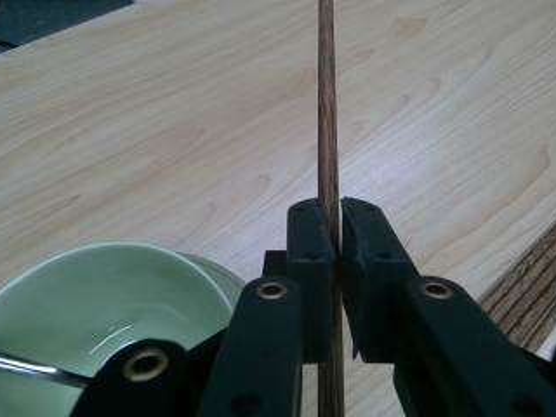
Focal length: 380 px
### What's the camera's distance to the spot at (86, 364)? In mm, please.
Roughly 200 millimeters

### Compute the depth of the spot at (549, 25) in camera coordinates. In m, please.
Roughly 0.331 meters

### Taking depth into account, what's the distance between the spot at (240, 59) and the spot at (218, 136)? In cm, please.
Roughly 8.3 centimeters

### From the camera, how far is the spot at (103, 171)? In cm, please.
Roughly 27.3 centimeters

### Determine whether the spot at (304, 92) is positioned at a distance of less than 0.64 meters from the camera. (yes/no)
Yes

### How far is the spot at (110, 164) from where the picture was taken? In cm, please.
Roughly 27.6 centimeters

